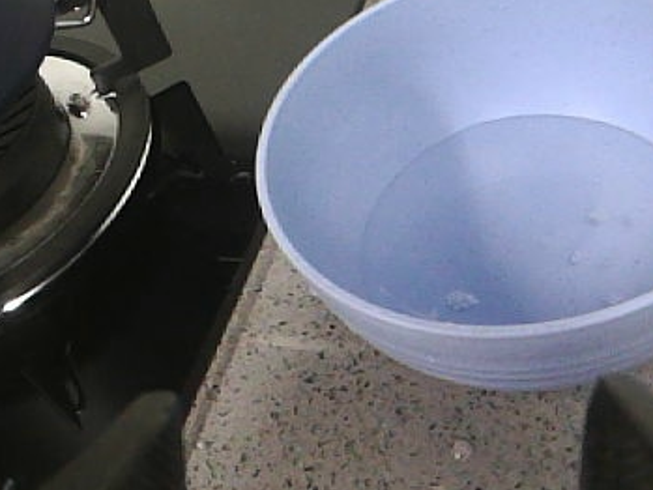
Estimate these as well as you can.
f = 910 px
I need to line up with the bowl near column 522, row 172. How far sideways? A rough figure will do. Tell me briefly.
2 inches right to line up with the bowl.
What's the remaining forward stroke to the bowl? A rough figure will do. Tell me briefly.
8 inches ahead.
